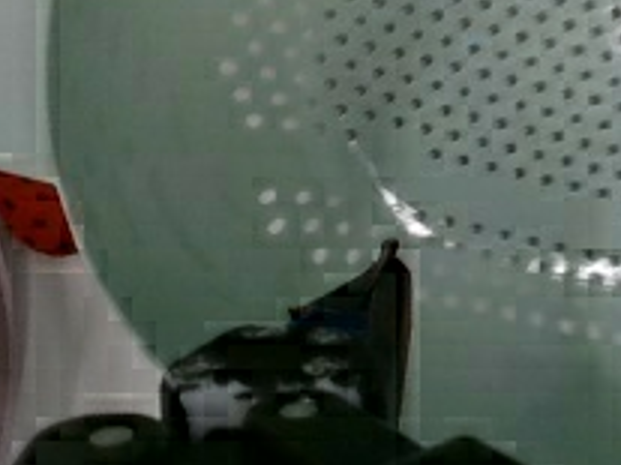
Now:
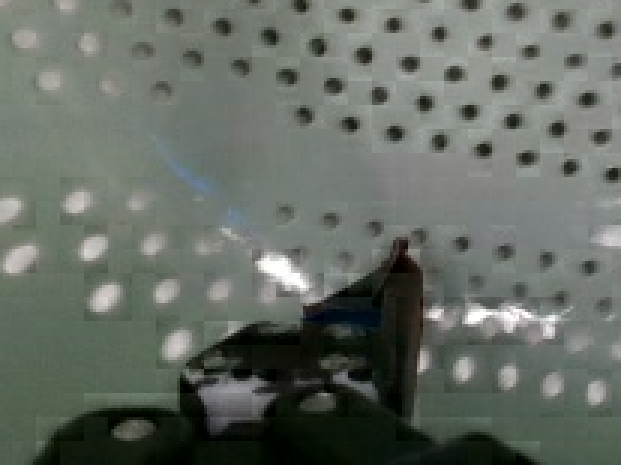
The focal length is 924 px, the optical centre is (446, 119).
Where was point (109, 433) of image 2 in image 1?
on the gripper
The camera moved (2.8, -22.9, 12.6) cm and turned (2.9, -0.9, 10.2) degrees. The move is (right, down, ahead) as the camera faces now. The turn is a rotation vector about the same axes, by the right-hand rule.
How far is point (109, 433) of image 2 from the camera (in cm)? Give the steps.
Match in image 1: it moves with the camera, so can't triangulate
Estimated depth ≈ 9.7 cm
